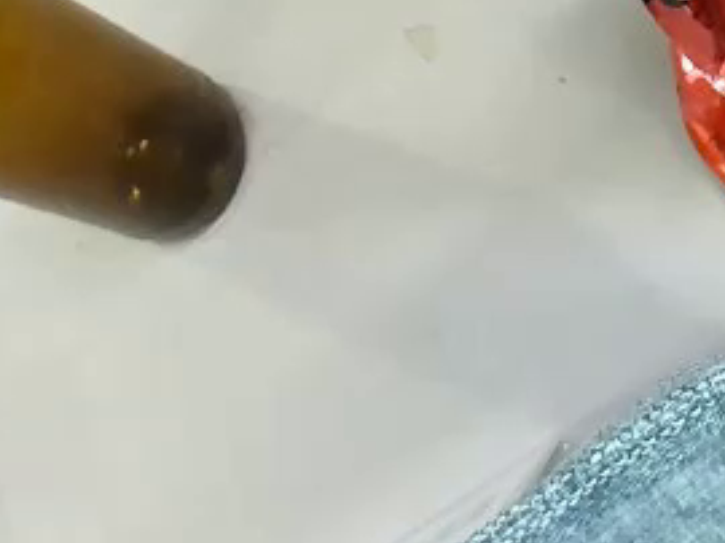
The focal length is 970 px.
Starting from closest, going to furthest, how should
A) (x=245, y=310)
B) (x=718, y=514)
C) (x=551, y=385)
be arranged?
(x=718, y=514)
(x=551, y=385)
(x=245, y=310)

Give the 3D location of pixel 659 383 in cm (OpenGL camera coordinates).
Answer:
(7.3, -2.7, -23.2)

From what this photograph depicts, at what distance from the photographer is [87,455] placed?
0.297m

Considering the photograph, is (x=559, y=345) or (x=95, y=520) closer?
(x=559, y=345)

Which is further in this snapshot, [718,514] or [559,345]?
[559,345]

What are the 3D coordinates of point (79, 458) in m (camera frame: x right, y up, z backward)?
(-0.091, -0.058, -0.298)

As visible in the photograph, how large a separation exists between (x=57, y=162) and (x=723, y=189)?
0.166m

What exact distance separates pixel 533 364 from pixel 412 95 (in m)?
0.083

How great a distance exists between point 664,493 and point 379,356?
0.088 m

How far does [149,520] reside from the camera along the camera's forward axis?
28.5 centimetres

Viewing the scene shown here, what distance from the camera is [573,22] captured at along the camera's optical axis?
25.6cm

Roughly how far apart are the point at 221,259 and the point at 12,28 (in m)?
0.105

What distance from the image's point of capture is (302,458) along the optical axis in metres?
0.268

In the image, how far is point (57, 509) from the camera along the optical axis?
0.299 meters

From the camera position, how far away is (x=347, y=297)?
0.883 ft

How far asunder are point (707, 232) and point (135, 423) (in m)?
0.176

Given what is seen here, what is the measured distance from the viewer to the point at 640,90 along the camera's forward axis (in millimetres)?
245

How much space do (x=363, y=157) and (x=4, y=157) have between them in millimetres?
102

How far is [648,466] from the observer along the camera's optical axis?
0.155 metres

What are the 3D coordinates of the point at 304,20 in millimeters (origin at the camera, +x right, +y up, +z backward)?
(-18, 76, -289)

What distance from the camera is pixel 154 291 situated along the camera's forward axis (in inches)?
11.63

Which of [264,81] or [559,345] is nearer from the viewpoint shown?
[559,345]

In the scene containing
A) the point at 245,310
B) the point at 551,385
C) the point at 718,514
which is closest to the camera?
the point at 718,514
